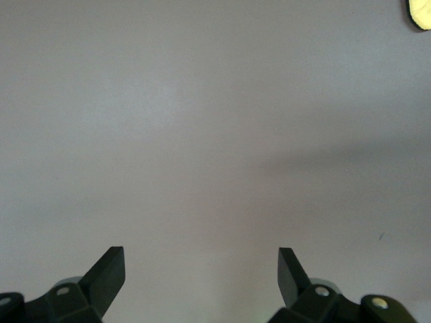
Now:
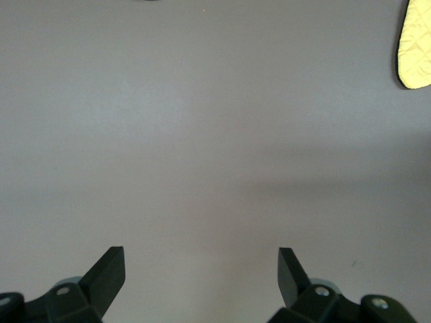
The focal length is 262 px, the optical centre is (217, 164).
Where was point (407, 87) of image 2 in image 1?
[423, 29]
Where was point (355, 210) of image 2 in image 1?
[376, 178]
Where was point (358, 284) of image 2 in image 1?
[389, 257]
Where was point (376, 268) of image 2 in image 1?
[408, 239]
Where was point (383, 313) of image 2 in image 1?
on the gripper
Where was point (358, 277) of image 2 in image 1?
[388, 250]
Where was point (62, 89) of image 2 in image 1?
[47, 96]
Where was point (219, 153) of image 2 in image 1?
[217, 138]
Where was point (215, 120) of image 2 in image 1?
[207, 104]
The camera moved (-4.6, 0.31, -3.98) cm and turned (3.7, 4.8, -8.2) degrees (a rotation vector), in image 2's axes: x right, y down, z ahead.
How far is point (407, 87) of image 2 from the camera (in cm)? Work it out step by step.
Same point in image 1: (423, 29)
Lens distortion: small
With the camera's turn undone = (423, 29) rotated by (-3.7, -4.8, 8.2) degrees = (399, 83)
Parallax in x = 399 − 407 = -8 px, too small to triangulate
Depth by eye ≈ 56.7 cm
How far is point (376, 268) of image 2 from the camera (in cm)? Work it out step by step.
Same point in image 1: (408, 239)
Lens distortion: small
With the camera's turn undone = (408, 239) rotated by (-3.7, -4.8, 8.2) degrees = (367, 277)
Parallax in x = 367 − 376 = -9 px, too small to triangulate
Depth by eye ≈ 63.3 cm
